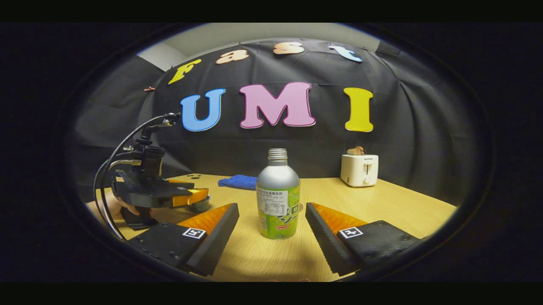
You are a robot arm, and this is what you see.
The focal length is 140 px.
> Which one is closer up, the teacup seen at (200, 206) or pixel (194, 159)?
The teacup seen at (200, 206)
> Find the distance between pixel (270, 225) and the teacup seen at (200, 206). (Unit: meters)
0.203 m
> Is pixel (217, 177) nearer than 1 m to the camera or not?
Yes
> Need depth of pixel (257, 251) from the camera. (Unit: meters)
0.170 m
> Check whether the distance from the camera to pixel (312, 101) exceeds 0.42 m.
Yes
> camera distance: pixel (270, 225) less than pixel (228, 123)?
Yes
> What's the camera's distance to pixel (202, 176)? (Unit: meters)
0.733 m
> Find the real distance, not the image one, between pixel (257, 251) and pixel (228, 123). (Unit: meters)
0.692 m
